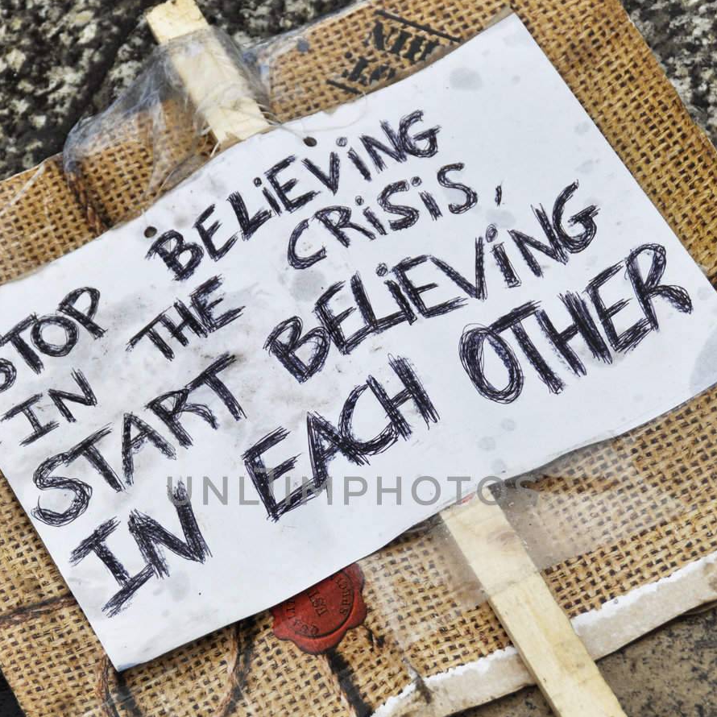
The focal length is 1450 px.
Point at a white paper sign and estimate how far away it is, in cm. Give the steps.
Location: (330, 345)
Edges: (14, 486), (646, 203)
Apparent size = √((646 - 14)² + (486 - 203)²) = 692 px
True size ≈ 41.0 cm
Distance = focal length · true size / apparent size = 1450 · 41.0 / 692 = 85.9 cm
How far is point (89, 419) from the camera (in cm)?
86.3
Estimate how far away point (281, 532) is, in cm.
83.4
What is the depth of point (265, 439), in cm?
84.7
